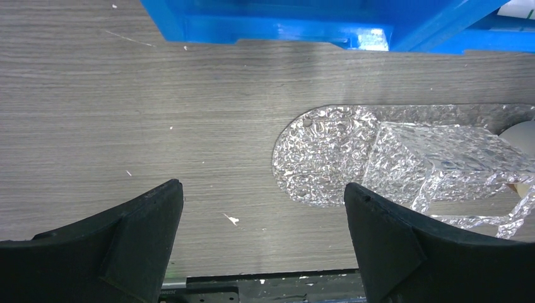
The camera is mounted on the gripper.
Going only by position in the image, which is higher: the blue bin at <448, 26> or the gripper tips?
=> the blue bin at <448, 26>
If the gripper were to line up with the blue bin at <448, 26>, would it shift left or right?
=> right
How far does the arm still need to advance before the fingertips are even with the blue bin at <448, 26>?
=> about 57 mm
